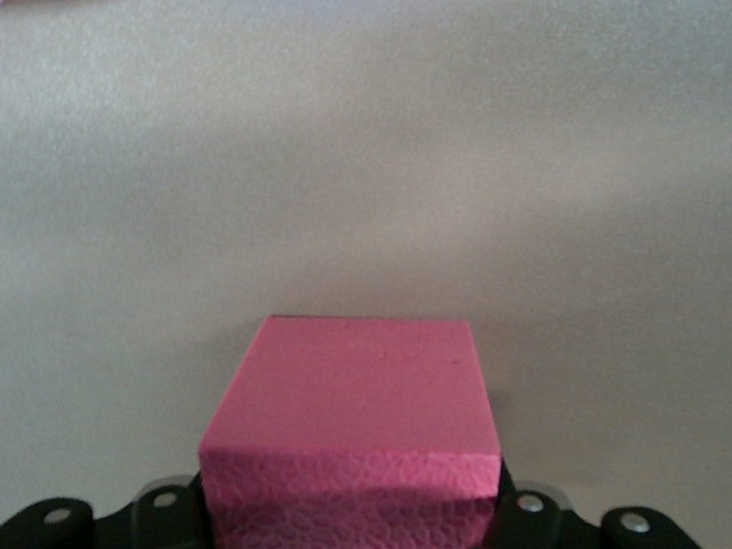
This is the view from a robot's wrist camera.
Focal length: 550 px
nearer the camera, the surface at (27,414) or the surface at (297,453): surface at (297,453)
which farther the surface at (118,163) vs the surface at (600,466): surface at (600,466)
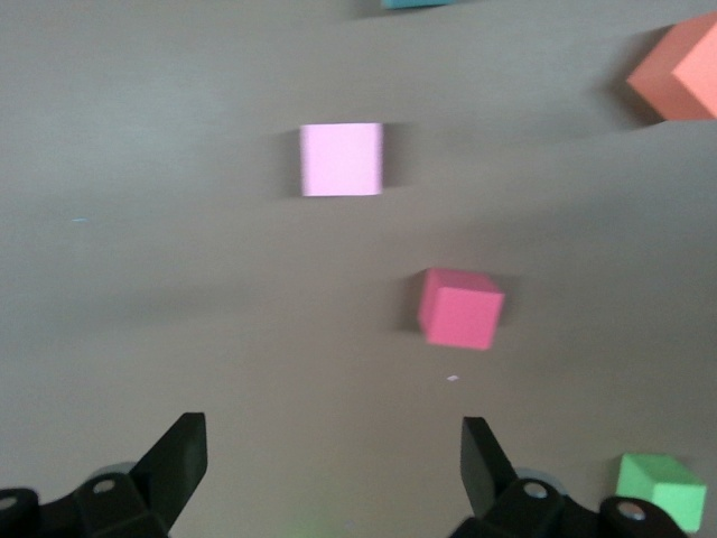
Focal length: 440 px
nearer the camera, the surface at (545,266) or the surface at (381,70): surface at (381,70)
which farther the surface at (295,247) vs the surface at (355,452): surface at (355,452)
